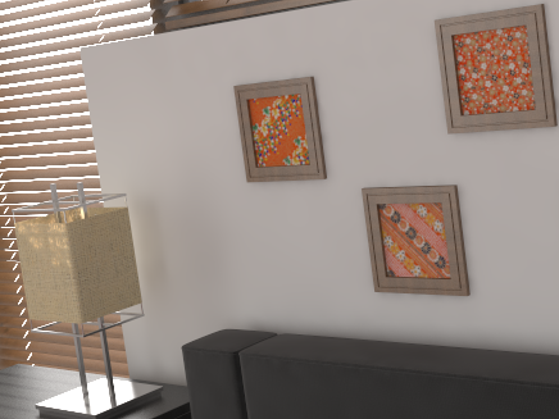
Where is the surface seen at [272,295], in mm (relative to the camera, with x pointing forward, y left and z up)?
(2372, 16, -178)

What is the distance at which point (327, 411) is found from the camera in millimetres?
2085

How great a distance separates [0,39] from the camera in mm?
3325

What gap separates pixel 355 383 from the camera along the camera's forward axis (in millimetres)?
2032

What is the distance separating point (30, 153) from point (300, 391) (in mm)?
1432

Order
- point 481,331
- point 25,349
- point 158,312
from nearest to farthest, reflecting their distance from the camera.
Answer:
point 481,331 < point 158,312 < point 25,349

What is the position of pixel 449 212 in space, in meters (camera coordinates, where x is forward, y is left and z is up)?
(2.05, -0.30, 0.00)

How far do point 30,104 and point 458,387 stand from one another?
173cm

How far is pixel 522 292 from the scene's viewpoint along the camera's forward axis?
2.00 meters

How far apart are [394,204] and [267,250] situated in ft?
1.11

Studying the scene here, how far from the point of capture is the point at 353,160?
7.14ft

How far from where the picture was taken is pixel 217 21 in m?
2.67

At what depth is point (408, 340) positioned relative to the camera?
2.18 metres

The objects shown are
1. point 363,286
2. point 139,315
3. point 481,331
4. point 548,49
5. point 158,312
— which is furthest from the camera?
point 158,312

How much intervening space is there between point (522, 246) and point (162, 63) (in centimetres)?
89

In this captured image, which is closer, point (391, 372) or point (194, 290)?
point (391, 372)

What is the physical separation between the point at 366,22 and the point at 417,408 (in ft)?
2.29

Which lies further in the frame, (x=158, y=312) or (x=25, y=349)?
(x=25, y=349)

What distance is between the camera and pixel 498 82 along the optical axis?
6.40ft

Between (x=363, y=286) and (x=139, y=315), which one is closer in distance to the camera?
(x=363, y=286)

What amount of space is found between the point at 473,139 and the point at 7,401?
125 centimetres

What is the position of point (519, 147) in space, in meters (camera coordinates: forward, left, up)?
(1.95, -0.40, 0.10)

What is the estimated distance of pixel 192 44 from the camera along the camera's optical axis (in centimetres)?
238
